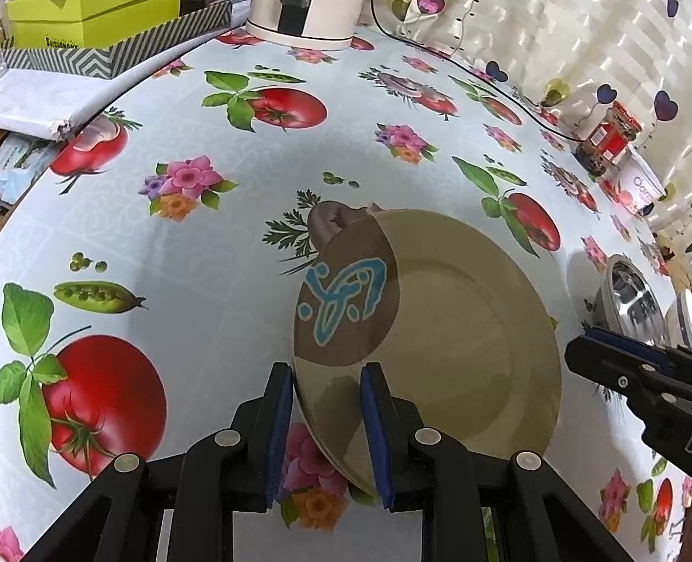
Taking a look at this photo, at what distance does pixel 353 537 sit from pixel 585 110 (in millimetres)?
709

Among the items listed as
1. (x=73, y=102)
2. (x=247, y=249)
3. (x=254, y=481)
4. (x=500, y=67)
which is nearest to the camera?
(x=254, y=481)

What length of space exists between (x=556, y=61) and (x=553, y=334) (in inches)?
21.90

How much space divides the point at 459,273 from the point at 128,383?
0.567 ft

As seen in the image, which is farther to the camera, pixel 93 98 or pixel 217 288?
pixel 93 98

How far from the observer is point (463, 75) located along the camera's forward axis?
45.3 cm

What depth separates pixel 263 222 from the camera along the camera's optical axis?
0.606ft

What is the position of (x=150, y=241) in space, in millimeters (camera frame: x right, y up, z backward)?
(-104, 22, -158)

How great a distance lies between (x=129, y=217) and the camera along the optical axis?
0.527 feet

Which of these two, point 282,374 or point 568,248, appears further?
point 568,248

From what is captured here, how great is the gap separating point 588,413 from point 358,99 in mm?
332

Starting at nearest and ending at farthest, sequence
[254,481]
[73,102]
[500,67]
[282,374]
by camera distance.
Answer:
[254,481] < [282,374] < [73,102] < [500,67]

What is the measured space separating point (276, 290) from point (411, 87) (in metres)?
0.313

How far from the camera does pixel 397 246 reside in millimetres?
163

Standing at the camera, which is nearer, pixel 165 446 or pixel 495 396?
pixel 165 446

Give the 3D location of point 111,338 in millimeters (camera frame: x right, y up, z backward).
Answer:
(-110, -27, -128)

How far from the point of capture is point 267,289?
0.542 feet

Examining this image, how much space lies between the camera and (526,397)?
0.496 feet

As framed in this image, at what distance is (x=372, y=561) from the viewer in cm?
11.2

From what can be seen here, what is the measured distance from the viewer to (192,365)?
0.446ft

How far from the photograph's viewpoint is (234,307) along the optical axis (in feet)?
0.510

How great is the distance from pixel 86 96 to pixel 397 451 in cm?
35.1

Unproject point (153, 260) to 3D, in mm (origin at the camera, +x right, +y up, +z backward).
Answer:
(-99, 11, -154)
